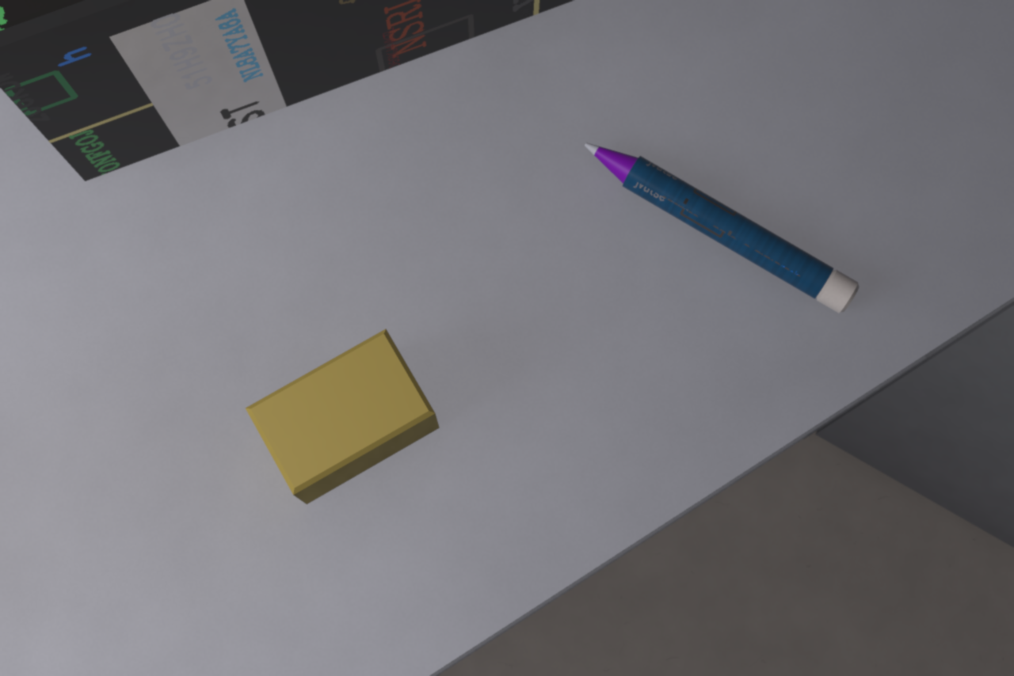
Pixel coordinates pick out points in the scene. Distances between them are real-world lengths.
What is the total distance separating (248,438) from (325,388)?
0.133 ft

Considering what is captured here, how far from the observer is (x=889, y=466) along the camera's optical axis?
929 mm

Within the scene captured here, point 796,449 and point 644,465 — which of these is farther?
point 796,449

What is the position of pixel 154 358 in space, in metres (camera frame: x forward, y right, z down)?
(0.408, -0.106, 0.006)

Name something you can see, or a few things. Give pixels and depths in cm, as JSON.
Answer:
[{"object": "pen", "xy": [730, 228], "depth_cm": 40.7}]

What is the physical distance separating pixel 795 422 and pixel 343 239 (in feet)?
0.48

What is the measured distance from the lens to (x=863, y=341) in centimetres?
41.0

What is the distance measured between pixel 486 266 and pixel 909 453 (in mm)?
539

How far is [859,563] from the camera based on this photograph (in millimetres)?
943

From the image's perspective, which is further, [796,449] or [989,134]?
[796,449]

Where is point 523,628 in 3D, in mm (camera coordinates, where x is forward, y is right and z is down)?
(932, 11, 198)

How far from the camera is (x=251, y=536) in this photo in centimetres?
39.7

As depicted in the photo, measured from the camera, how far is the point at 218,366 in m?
0.41

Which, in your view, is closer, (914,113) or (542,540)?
(542,540)

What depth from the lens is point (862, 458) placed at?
0.95 meters

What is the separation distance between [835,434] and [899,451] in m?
0.06

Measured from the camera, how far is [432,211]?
41.9 centimetres

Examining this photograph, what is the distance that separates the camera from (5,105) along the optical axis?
0.42 m
